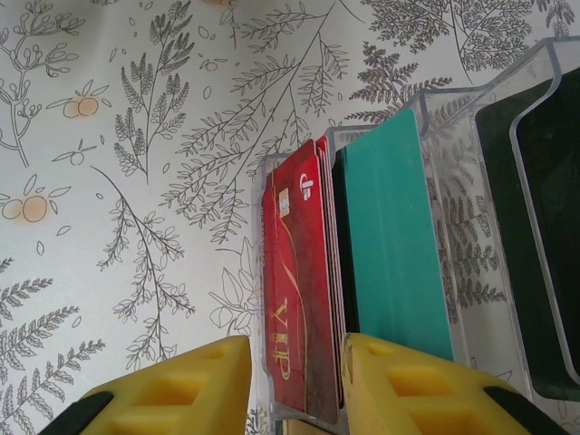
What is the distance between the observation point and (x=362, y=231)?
0.398 feet

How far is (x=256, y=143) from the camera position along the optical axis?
0.182 metres

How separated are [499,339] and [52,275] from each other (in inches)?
8.14

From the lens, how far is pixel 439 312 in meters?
0.094

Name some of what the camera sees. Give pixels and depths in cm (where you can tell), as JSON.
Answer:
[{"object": "red credit card", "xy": [304, 281], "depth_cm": 12.4}, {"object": "clear slotted stand", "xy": [472, 100]}, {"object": "dark card", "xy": [564, 208], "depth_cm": 9.0}, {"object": "teal card", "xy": [390, 236], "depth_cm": 11.1}]

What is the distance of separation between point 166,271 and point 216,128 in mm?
76

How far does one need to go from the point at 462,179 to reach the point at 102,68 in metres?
0.199

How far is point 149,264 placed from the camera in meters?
0.162

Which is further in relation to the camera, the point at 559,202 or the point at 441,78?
the point at 441,78

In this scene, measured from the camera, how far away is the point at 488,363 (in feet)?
0.523

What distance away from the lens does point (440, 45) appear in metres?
0.207

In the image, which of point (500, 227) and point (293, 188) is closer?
point (500, 227)

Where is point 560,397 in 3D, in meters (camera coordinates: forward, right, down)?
(0.087, 0.066, 0.045)

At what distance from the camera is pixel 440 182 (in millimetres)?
181

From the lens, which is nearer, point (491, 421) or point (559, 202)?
point (491, 421)

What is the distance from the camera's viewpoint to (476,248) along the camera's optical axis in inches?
6.86

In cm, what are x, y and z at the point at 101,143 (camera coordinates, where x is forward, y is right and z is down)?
(17.6, -9.6, -3.7)

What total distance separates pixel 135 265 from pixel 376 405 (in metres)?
0.133
